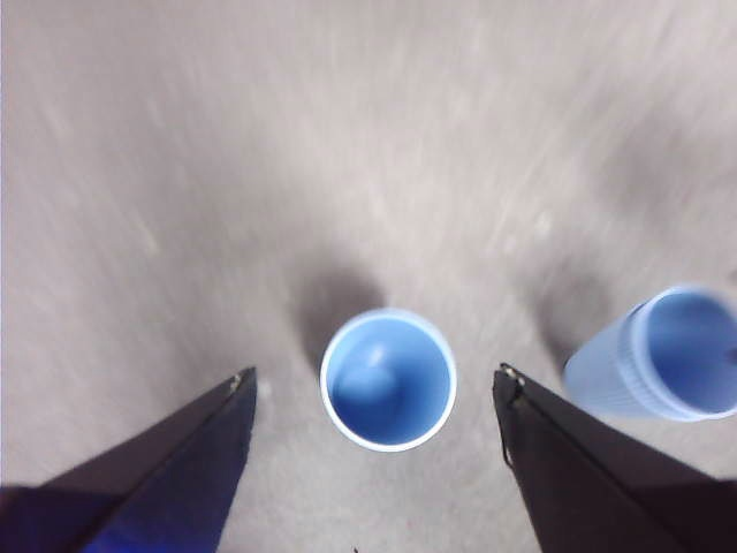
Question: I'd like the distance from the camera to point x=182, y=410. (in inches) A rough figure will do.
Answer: Approximately 4 in.

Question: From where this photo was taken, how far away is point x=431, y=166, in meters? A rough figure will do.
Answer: Approximately 0.50 m.

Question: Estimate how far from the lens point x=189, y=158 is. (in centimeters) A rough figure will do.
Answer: Approximately 47 cm.

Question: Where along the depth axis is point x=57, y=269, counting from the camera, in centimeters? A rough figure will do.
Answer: Approximately 42 cm.

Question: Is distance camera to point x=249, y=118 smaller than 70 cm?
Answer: Yes.

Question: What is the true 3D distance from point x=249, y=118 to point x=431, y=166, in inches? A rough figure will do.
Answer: Approximately 7 in.

